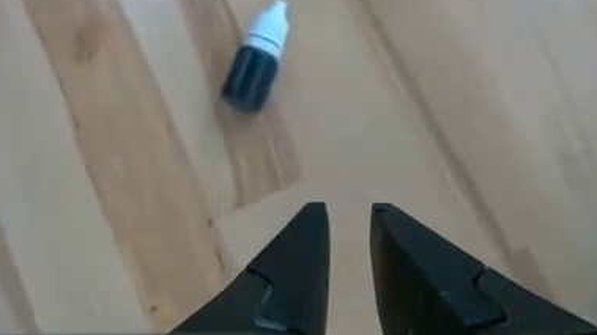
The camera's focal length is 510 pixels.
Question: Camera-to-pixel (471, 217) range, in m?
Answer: The camera is 0.209 m from pixel (471, 217).

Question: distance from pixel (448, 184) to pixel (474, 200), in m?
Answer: That's roughly 0.012 m.

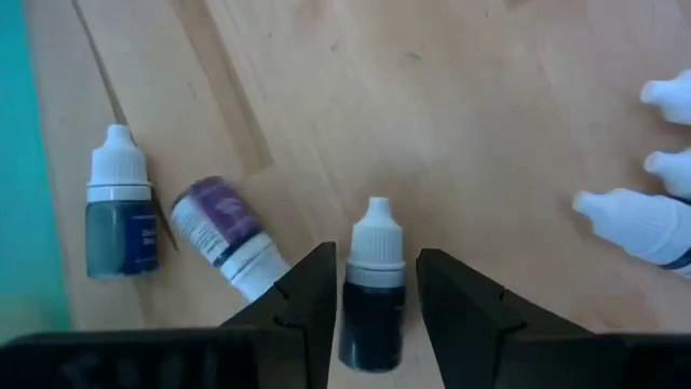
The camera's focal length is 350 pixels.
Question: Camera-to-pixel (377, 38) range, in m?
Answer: The camera is 0.114 m from pixel (377, 38).

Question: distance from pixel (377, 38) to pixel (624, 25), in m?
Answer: That's roughly 0.075 m.

